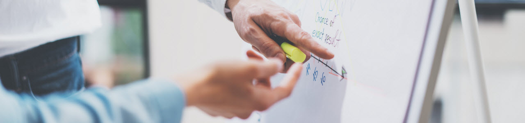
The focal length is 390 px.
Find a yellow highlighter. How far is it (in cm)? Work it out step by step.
Pixel: (290, 50)
Opposite edges: (273, 36), (304, 61)
Apparent size = sqrt((304 - 273)**2 + (61 - 36)**2) = 40 px
Physical size ~ 6.5 cm
Depth = focal length * physical size / apparent size = 390 * 6.5 / 40 = 63.4 cm
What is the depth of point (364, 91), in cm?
61.4
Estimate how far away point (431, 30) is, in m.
0.497
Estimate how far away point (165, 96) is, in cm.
42.7
